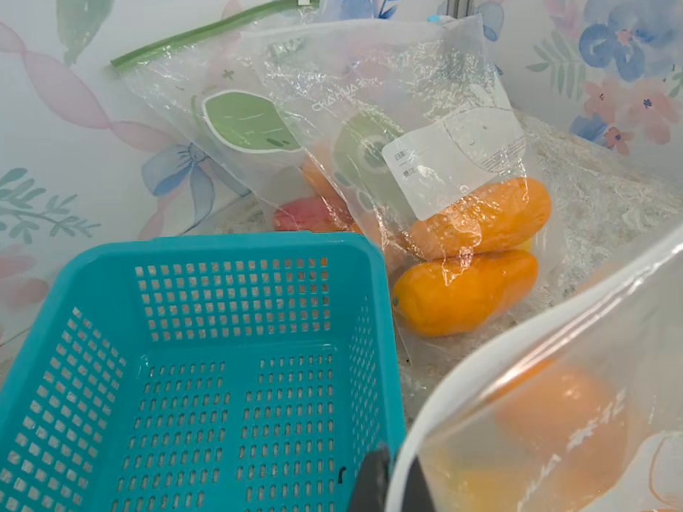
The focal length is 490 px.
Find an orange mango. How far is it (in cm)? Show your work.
Pixel: (496, 219)
Opposite edges: (474, 191), (487, 252)
Size in the image = √((487 - 474)² + (252 - 191)²) = 62 px
True size ≈ 5.5 cm
Depth = focal length · true size / size in the image = 490 · 5.5 / 62 = 43.5 cm
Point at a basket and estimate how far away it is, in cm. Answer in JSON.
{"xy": [199, 398], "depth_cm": 43.2}
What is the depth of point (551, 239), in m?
0.595
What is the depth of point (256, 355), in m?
0.464
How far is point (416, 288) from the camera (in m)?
0.437
